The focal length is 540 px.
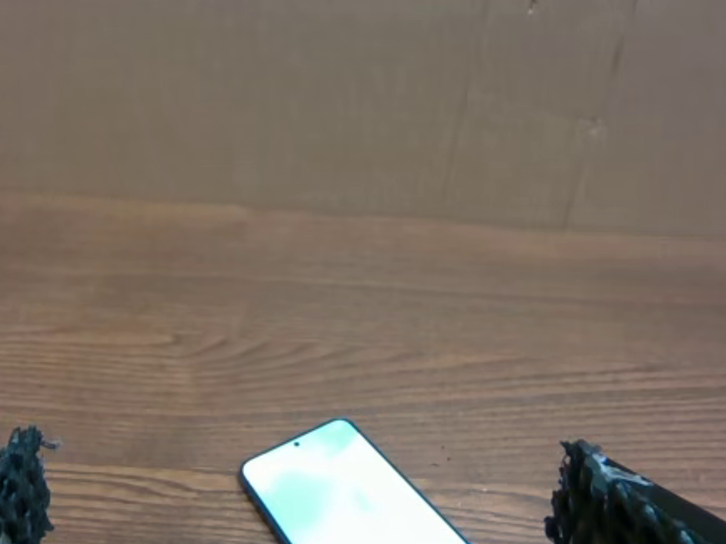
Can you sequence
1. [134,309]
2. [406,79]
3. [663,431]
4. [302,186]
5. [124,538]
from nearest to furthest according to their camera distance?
[124,538], [663,431], [134,309], [406,79], [302,186]

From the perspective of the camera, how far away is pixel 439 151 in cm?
60.7

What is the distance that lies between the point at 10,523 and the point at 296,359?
0.31m

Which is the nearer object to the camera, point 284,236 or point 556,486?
point 556,486

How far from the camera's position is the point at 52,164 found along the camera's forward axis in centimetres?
57.5

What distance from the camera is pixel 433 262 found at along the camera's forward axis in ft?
1.78

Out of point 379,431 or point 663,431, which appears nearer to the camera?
point 379,431

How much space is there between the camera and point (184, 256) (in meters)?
0.50

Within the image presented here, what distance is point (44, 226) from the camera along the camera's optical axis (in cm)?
51.9

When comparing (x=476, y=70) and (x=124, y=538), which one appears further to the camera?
(x=476, y=70)

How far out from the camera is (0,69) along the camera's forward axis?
1.724 feet

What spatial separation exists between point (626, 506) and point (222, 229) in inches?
20.30

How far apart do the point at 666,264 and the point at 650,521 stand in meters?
0.59

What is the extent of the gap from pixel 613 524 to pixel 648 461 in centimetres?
30.2

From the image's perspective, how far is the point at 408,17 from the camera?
1.781 feet

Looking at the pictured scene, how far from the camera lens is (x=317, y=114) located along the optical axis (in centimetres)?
57.7

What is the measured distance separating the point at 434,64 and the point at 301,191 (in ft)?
0.63

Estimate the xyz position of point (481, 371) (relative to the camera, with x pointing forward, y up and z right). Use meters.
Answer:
(0.402, -0.072, 0.085)

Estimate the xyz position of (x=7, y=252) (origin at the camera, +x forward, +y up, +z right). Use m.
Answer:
(0.466, 0.018, -0.326)

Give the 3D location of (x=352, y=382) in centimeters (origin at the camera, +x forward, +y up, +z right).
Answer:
(37.2, -7.6, -0.8)

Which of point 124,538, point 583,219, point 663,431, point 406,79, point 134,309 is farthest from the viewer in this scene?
point 583,219

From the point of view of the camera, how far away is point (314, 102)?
0.57 metres

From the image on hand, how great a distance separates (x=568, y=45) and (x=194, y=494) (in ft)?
1.77
